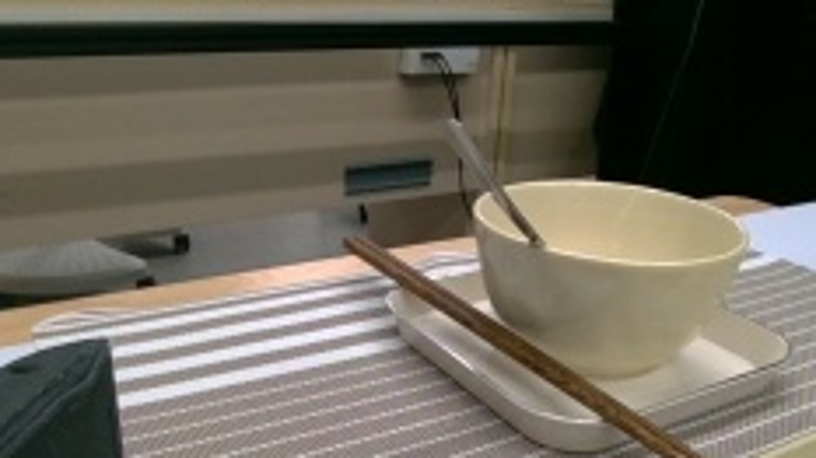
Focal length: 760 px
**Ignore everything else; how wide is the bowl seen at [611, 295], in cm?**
10.1 centimetres

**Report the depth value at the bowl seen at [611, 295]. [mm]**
298 millimetres

